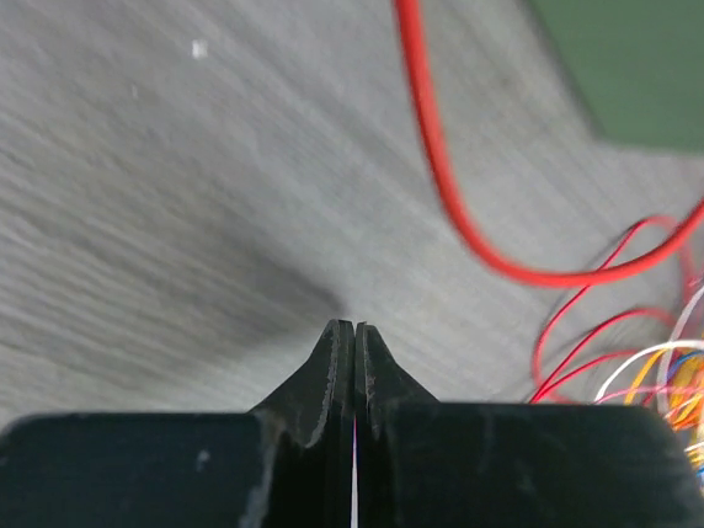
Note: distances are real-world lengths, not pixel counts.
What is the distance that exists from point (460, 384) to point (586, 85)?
0.391 ft

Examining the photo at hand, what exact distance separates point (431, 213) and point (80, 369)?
114 millimetres

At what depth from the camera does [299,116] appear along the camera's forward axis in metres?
0.135

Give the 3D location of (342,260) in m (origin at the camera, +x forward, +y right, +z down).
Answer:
(0.153, -0.003, -0.001)

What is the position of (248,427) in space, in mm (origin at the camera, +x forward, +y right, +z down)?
(33, -7, 11)

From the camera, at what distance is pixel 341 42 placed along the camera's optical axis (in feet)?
0.442

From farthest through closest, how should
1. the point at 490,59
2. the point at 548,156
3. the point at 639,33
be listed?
the point at 548,156, the point at 490,59, the point at 639,33

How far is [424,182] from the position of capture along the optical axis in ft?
0.521

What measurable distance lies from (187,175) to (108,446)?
0.342 ft

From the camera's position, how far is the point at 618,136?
0.578 feet

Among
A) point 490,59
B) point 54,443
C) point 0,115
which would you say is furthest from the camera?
point 490,59

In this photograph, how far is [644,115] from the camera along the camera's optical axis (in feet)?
0.515

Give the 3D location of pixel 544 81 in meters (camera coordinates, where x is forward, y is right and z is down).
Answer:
(0.169, 0.068, -0.064)

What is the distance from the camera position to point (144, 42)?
0.376ft

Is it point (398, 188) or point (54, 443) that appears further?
point (398, 188)

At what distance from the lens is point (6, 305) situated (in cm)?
11.7

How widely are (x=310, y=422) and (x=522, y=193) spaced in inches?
5.35

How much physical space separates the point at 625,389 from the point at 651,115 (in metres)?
0.156

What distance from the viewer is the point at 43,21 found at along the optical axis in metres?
0.106

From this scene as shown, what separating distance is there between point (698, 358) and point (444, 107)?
0.678 feet

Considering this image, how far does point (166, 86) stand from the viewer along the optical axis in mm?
119

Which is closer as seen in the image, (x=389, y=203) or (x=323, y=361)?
(x=323, y=361)

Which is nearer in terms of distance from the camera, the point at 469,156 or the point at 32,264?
the point at 32,264
